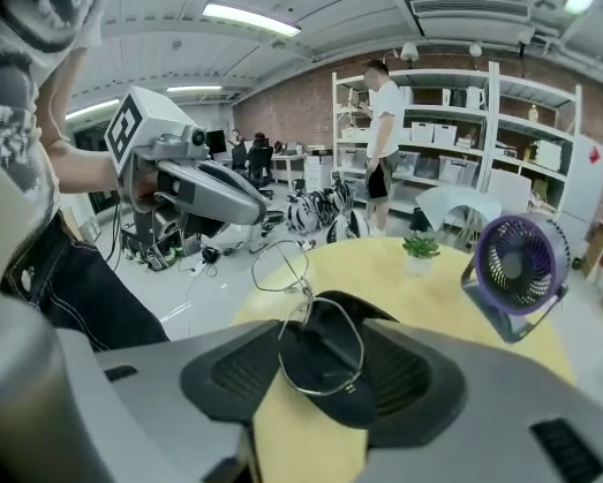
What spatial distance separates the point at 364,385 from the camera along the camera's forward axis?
0.490 feet

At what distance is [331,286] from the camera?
1.041ft

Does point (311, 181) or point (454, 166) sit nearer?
point (454, 166)

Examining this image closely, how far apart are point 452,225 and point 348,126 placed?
2.001 metres

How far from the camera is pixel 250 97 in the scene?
3.929m

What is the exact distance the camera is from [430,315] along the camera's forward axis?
0.748 ft

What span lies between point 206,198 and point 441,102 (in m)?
2.818

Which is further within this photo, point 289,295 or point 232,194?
point 289,295

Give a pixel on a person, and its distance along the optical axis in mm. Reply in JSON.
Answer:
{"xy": [384, 117], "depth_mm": 1028}

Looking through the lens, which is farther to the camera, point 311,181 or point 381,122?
point 311,181

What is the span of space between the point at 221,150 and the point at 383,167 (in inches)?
200.60

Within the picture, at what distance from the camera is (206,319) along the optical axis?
110.0cm

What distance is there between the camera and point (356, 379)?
15.7 centimetres

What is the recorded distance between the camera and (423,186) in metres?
1.960

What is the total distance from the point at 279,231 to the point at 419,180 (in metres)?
1.792

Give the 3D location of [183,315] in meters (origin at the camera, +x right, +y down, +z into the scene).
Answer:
(-0.874, 0.546, 1.128)

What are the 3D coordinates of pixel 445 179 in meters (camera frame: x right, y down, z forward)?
(1.567, -0.678, 1.461)

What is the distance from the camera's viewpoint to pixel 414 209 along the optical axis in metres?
1.789
